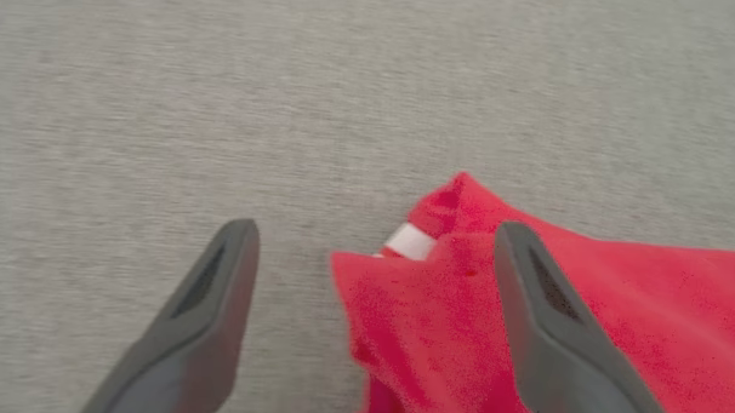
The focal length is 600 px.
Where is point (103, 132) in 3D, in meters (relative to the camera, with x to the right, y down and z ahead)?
(-0.098, -0.028, 0.221)

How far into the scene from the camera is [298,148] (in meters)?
0.228

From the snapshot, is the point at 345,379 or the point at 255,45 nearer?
the point at 345,379

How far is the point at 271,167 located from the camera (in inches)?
8.74

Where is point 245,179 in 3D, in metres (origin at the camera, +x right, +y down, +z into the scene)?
(-0.044, -0.010, 0.218)

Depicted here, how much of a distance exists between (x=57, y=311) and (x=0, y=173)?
0.189 feet

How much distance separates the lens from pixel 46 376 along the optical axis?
17.9cm

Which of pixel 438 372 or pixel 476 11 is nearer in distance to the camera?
pixel 438 372

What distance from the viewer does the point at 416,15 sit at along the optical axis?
0.922ft

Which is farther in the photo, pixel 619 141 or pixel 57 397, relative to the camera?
pixel 619 141

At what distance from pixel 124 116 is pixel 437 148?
121mm

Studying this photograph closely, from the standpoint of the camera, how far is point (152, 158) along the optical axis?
0.715 feet

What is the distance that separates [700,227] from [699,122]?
5.9cm

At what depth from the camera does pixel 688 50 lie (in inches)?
11.68

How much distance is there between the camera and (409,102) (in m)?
0.249

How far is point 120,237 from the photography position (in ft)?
0.660

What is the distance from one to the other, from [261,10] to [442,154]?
11.0 cm
